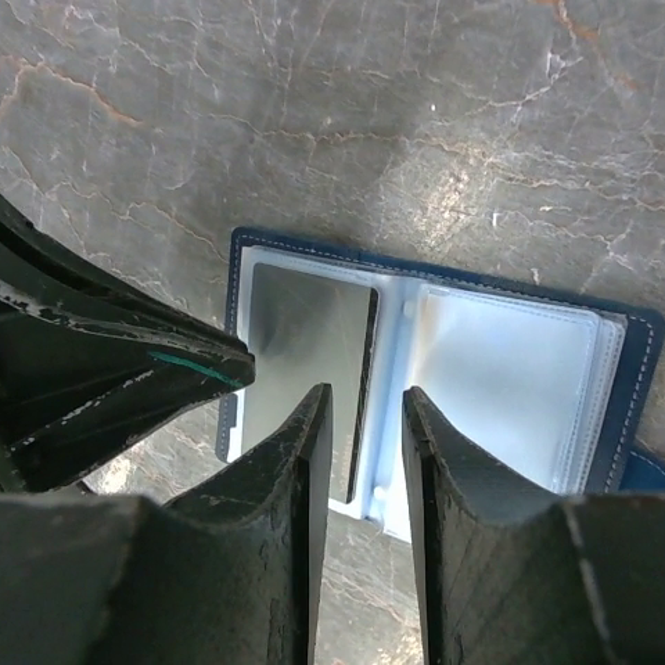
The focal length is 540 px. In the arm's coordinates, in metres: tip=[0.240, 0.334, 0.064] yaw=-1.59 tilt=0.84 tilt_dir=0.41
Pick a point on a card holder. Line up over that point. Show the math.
Card holder: at (539, 373)
Spot straight below the gripper: (421, 366)
Error right in the image ≈ 0.040 m
Error up in the image ≈ 0.000 m
Image right, in the arm's axes = (cos(yaw), sin(yaw)) = (cos(-1.59), sin(-1.59)) = (-0.019, -1.000)
Image up, in the arm's axes = (-sin(yaw), cos(yaw)) = (1.000, -0.019)
Move = error right * image right + error up * image up = 0.040 * (-0.019, -1.000) + 0.000 * (1.000, -0.019) = (-0.001, -0.040) m
Target = tip + move = (0.240, 0.334) + (-0.001, -0.040) = (0.239, 0.294) m
Length of the move = sqrt((-0.001)^2 + (-0.040)^2) = 0.040 m
Already lined up (within 0.02 m)? 0.040 >= 0.02, so no
